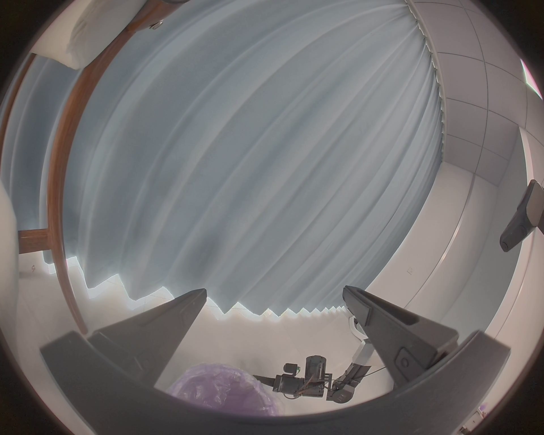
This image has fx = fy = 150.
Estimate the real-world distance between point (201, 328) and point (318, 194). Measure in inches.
29.2 inches

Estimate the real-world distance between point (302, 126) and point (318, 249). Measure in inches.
21.2 inches

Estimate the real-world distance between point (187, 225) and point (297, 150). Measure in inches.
15.8 inches

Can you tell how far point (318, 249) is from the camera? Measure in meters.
0.692 meters

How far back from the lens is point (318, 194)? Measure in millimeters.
538 millimeters

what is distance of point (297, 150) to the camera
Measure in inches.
15.2 inches

